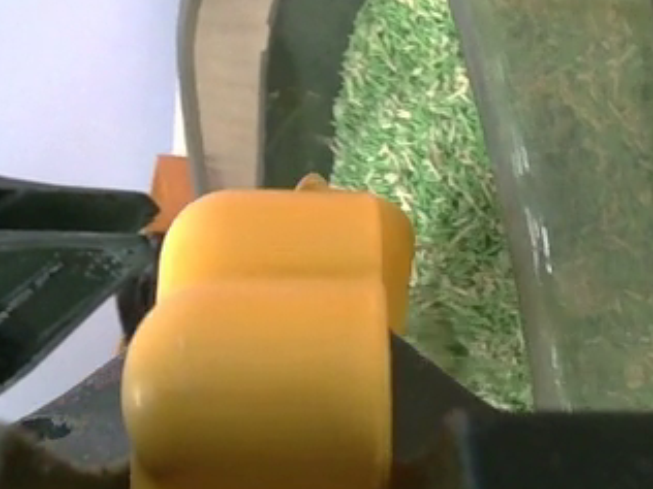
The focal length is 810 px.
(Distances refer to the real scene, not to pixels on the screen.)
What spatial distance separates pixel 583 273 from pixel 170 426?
10.5cm

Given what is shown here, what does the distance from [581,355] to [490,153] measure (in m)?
0.042

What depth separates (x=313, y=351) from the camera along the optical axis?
0.068 m

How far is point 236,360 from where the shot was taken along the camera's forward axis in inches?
2.64

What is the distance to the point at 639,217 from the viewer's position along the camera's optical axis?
6.12 inches

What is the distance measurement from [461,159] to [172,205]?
377mm

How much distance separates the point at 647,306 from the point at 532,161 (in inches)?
1.33

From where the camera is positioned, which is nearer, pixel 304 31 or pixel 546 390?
pixel 546 390

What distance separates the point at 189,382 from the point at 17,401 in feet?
2.771

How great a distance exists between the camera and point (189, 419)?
6.6 cm

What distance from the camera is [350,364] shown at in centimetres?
6.8

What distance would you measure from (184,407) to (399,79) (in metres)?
0.301

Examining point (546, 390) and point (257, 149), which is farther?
point (257, 149)

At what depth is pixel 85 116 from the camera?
88.8 centimetres

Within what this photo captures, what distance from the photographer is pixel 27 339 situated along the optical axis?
324mm

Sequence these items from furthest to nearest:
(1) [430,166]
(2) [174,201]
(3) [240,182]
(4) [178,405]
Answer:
(2) [174,201] → (3) [240,182] → (1) [430,166] → (4) [178,405]

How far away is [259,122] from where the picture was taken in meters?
0.392

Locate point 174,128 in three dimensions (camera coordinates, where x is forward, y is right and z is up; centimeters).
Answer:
(85.0, -16.2, 12.3)

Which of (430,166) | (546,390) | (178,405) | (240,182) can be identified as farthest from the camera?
(240,182)

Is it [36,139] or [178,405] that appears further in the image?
[36,139]

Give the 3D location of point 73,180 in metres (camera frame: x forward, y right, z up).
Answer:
(0.881, -0.279, 0.071)

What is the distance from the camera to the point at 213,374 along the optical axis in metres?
0.067

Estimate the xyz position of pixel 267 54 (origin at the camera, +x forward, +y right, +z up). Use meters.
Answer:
(0.390, -0.029, 0.093)
